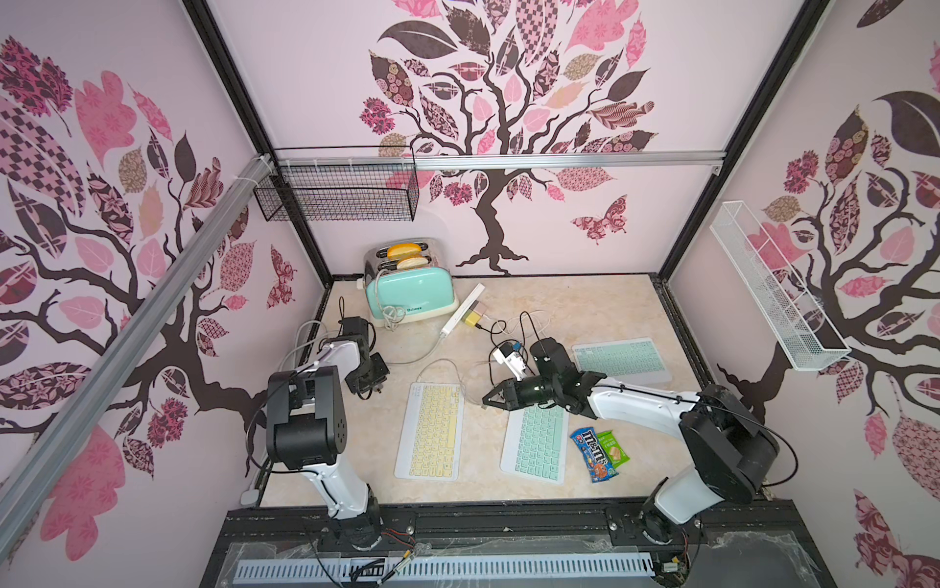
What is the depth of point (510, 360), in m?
0.79
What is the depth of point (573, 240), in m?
1.18
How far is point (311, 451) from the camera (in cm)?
48.6
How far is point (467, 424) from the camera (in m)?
0.89
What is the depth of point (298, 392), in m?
0.54
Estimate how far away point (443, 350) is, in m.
1.05
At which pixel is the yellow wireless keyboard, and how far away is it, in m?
(430, 445), 0.870 m
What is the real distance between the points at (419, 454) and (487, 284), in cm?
58.5
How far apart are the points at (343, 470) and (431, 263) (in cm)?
61.0
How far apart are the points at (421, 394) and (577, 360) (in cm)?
44.8
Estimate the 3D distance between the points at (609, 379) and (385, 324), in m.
0.65
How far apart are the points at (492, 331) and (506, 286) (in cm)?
21.2
